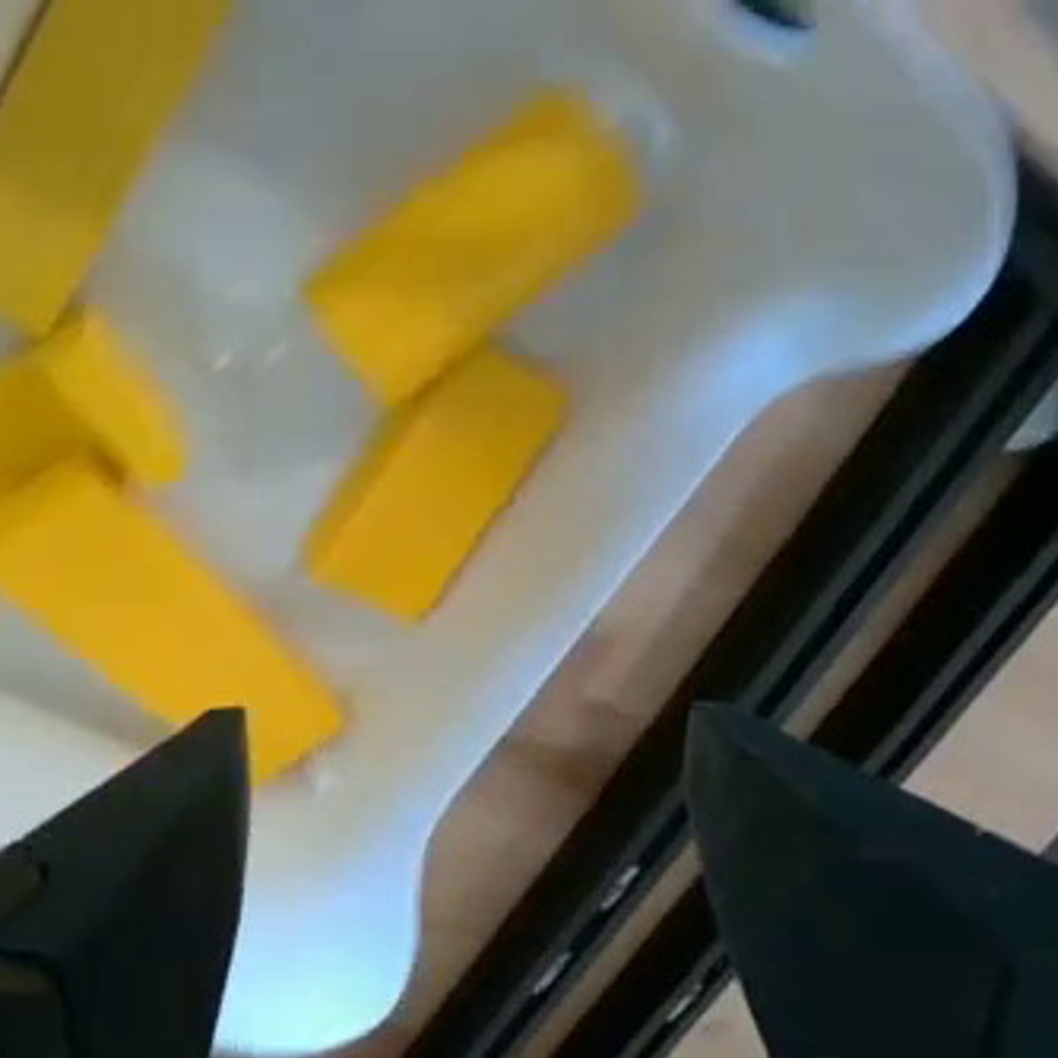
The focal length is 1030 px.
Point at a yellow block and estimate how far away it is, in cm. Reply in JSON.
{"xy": [77, 552], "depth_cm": 20.0}
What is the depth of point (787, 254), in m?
0.191
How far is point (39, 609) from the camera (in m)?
0.204
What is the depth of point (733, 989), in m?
0.360
